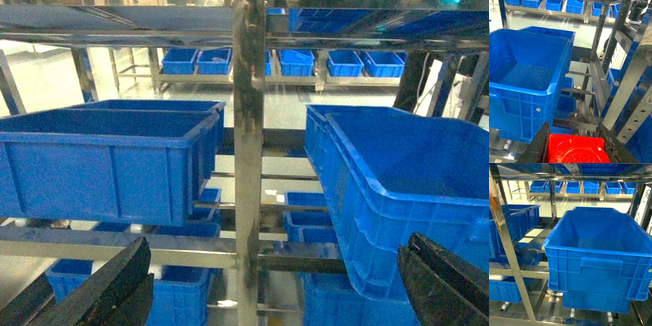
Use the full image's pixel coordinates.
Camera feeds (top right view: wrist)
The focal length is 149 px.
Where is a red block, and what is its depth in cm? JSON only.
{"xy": [577, 157], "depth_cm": 7.1}
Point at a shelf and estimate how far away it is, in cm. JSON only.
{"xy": [638, 74], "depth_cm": 32.8}
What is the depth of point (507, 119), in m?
0.35
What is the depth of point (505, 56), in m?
0.73
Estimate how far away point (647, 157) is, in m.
0.58
